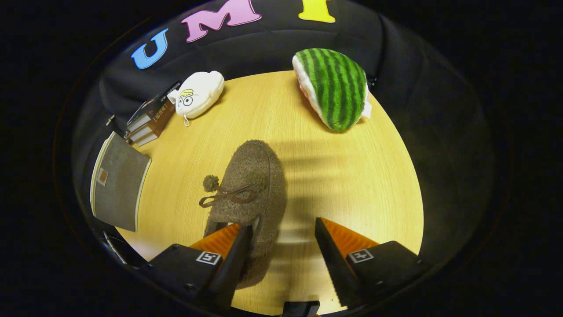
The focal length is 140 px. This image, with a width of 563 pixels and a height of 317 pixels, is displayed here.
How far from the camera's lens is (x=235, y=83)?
1.527 ft

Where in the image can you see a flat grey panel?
(118, 185)

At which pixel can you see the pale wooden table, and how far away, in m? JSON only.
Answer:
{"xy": [334, 176], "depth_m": 0.214}

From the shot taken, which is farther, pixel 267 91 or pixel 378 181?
pixel 267 91

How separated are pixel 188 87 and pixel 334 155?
44.9 cm

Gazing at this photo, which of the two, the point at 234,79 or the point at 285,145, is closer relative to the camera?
the point at 285,145

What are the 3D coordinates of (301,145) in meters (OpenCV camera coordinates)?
(0.030, -0.037, 0.253)

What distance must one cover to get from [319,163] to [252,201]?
0.133m

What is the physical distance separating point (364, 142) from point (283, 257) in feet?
0.848

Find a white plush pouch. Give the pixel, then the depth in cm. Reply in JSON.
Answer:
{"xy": [198, 95], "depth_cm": 30.9}

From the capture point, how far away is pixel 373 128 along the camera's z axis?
25.4 cm

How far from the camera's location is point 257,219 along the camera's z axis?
134 millimetres

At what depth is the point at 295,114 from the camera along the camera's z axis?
0.299 metres

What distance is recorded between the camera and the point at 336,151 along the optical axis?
23.7 centimetres

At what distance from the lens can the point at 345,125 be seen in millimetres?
250

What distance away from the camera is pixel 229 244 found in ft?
0.296

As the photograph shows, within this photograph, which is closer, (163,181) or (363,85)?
(363,85)

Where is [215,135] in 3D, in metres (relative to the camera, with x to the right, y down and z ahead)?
(-0.163, -0.076, 0.304)

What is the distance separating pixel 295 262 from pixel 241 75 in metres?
0.824

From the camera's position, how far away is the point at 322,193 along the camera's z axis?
20.3 centimetres

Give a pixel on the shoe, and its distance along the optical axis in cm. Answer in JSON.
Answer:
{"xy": [250, 193], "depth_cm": 14.7}

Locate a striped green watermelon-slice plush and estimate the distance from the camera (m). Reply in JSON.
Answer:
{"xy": [334, 88], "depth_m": 0.222}
